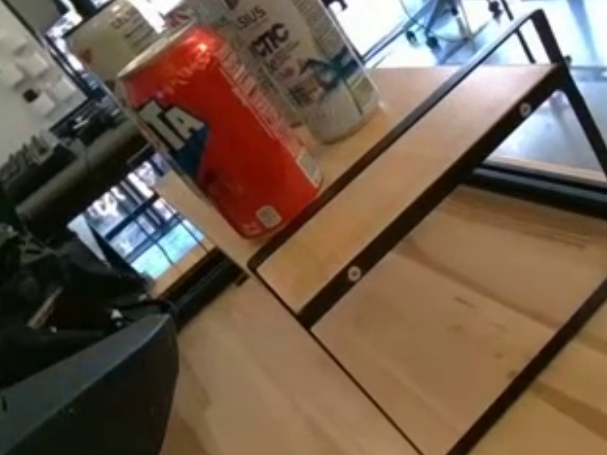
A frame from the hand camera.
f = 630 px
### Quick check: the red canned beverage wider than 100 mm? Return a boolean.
false

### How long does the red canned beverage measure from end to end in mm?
120

